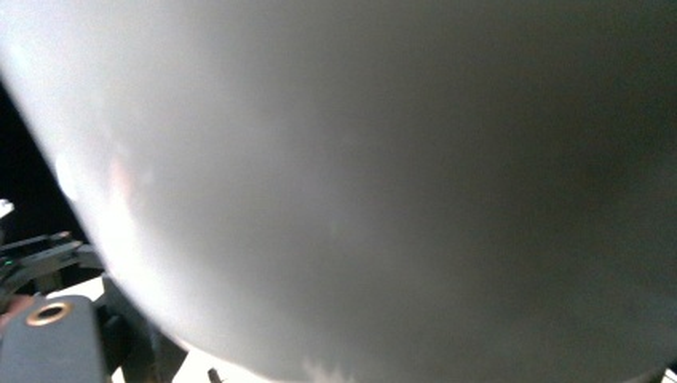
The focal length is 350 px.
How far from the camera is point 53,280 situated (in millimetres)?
340
